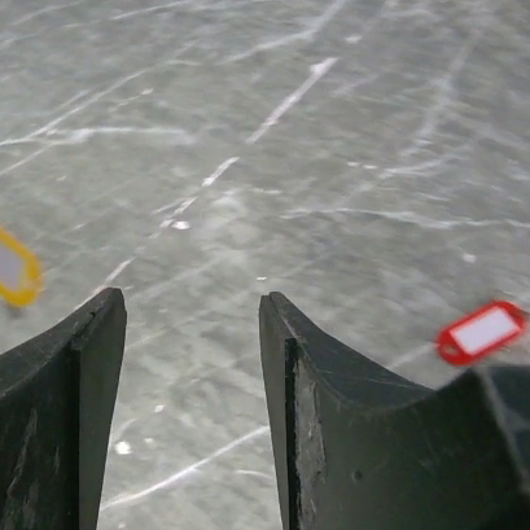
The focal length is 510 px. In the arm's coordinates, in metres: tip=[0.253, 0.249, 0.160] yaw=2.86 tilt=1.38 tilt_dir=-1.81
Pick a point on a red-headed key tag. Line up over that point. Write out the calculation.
Red-headed key tag: at (482, 329)
Where the gripper would land: (262, 398)
Error right in the image ≈ 0.120 m
Error up in the image ≈ 0.031 m
Image right, in the arm's axes = (cos(yaw), sin(yaw)) = (cos(2.86), sin(2.86)) = (-0.961, 0.278)
Image up, in the arm's axes = (-sin(yaw), cos(yaw)) = (-0.278, -0.961)
Move = error right · image right + error up · image up = 0.120 · (-0.961, 0.278) + 0.031 · (-0.278, -0.961) = (-0.124, 0.004) m
New position = tip + move = (0.253, 0.249) + (-0.124, 0.004) = (0.129, 0.253) m
Distance to move = √((-0.124)² + 0.004²) = 0.124 m
Lined up before the move (within 0.02 m)? 0.124 ≥ 0.02, so no
